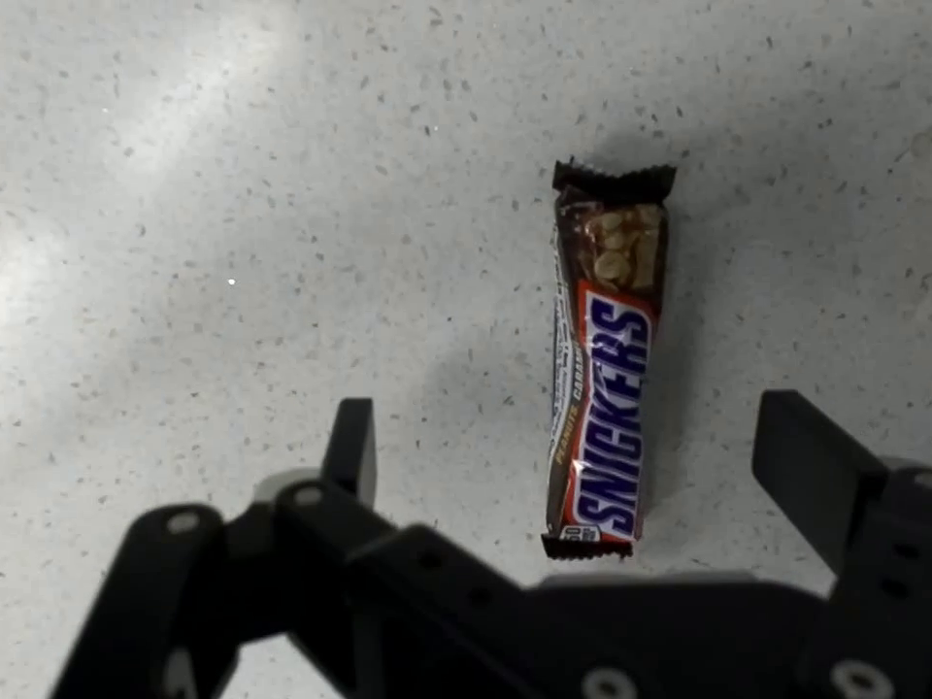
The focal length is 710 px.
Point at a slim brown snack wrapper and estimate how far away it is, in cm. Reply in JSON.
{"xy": [613, 234], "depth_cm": 19.4}
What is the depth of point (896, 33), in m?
0.200
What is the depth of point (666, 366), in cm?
22.9
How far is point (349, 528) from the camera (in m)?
0.103
